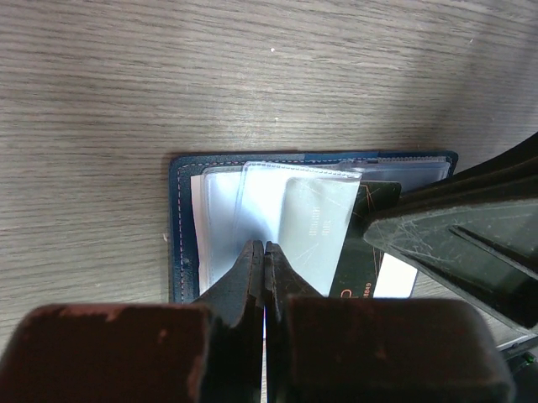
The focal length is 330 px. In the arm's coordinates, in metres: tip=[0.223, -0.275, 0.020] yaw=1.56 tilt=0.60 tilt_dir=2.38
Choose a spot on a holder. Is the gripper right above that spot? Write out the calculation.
Holder: at (181, 218)
Spot straight below the gripper: (255, 235)
Gap right in the image ~ -0.033 m
Gap up in the image ~ 0.019 m
Image right, in the arm's axes = (cos(yaw), sin(yaw)) = (cos(1.56), sin(1.56)) = (0.011, 1.000)
Image up, in the arm's axes = (-sin(yaw), cos(yaw)) = (-1.000, 0.011)
Move = gap right * image right + gap up * image up = -0.033 * (0.011, 1.000) + 0.019 * (-1.000, 0.011) = (-0.019, -0.033) m
Target = tip + move = (0.223, -0.275) + (-0.019, -0.033) = (0.204, -0.308) m
Distance to move = sqrt((-0.019)**2 + (-0.033)**2) = 0.038 m
Lined up (within 0.02 m)? 0.038 >= 0.02, so no
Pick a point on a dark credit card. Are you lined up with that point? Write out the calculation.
Dark credit card: at (363, 252)
Spot straight below the gripper: (255, 235)
Gap right in the image ~ 0.057 m
Gap up in the image ~ -0.018 m
Image right, in the arm's axes = (cos(yaw), sin(yaw)) = (cos(1.56), sin(1.56)) = (0.011, 1.000)
Image up, in the arm's axes = (-sin(yaw), cos(yaw)) = (-1.000, 0.011)
Move = gap right * image right + gap up * image up = 0.057 * (0.011, 1.000) + (-0.018) * (-1.000, 0.011) = (0.019, 0.057) m
Target = tip + move = (0.223, -0.275) + (0.019, 0.057) = (0.242, -0.218) m
Distance to move = sqrt(0.019**2 + 0.057**2) = 0.060 m
Lined up (within 0.02 m)? 0.060 >= 0.02, so no
